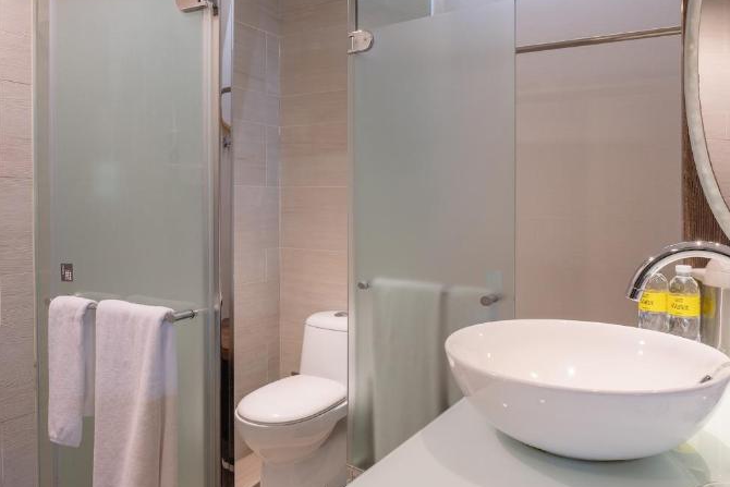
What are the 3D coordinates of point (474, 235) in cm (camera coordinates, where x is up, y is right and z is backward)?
(3, 33, -162)

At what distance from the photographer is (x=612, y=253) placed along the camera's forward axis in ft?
6.44

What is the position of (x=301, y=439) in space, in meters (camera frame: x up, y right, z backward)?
(-0.73, -0.24, -2.08)

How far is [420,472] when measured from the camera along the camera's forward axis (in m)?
0.69

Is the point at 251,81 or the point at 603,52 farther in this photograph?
the point at 251,81

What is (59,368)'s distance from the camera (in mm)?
1524

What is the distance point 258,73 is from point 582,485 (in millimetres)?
2407

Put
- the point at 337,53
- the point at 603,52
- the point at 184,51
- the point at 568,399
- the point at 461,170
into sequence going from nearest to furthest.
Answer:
1. the point at 568,399
2. the point at 184,51
3. the point at 461,170
4. the point at 603,52
5. the point at 337,53

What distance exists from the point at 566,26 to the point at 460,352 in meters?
1.64

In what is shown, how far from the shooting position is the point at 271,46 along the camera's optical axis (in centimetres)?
270

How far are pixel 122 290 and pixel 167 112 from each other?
0.51 m

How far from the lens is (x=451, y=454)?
0.74 meters

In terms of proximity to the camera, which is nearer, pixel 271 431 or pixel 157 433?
pixel 157 433

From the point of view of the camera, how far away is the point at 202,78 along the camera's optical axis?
131 centimetres

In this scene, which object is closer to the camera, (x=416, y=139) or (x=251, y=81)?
(x=416, y=139)

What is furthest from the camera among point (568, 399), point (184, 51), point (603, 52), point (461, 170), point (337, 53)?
point (337, 53)

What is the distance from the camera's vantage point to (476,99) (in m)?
1.58

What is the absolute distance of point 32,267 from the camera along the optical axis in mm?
1535

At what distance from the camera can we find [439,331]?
1.71 metres

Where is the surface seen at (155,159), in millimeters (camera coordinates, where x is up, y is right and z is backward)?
(225, -558, -1406)

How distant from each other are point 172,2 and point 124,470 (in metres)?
1.24

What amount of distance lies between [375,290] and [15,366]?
1.07 metres

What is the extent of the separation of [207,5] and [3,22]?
0.63m
